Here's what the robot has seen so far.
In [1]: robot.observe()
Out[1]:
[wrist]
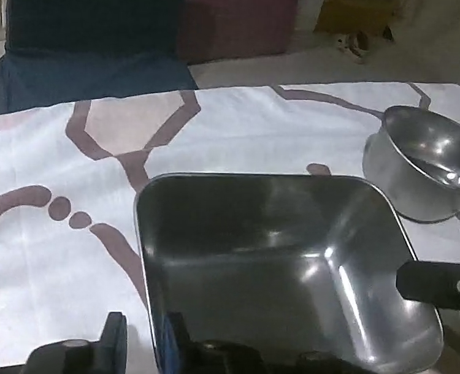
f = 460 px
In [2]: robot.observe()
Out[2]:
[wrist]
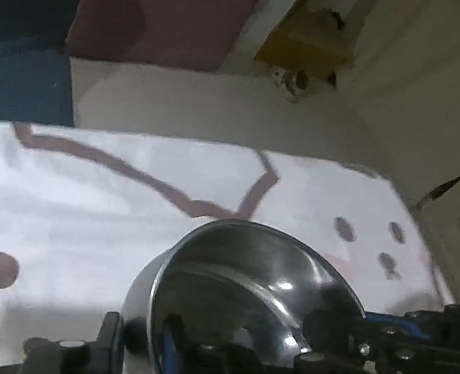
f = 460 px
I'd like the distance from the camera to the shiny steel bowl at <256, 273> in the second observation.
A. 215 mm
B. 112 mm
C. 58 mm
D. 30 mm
A.
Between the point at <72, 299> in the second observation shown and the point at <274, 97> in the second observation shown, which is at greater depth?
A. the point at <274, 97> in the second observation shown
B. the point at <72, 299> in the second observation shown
A.
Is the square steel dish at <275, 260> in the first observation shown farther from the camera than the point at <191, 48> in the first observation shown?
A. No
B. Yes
A.
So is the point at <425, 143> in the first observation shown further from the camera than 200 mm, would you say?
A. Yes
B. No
A.
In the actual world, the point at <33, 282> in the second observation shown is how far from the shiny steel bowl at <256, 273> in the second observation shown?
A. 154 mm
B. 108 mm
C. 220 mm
B.
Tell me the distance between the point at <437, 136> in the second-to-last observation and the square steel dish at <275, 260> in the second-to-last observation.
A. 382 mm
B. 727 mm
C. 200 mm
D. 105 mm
C.
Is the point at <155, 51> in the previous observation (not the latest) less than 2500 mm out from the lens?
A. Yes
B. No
A.
